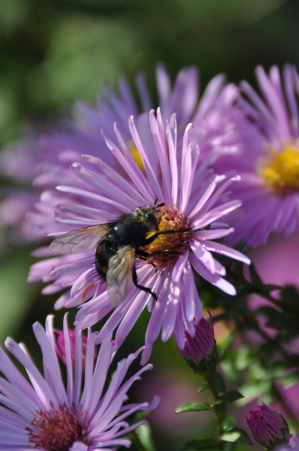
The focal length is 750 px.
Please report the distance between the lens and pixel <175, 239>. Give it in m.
Around 0.128 m
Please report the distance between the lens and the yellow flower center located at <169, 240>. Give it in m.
Around 0.129 m
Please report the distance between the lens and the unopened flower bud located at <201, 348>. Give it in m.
Around 0.112 m
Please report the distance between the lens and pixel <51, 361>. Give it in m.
Around 0.118 m
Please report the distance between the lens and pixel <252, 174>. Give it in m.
Around 0.166 m
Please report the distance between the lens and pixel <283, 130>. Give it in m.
Around 0.168 m
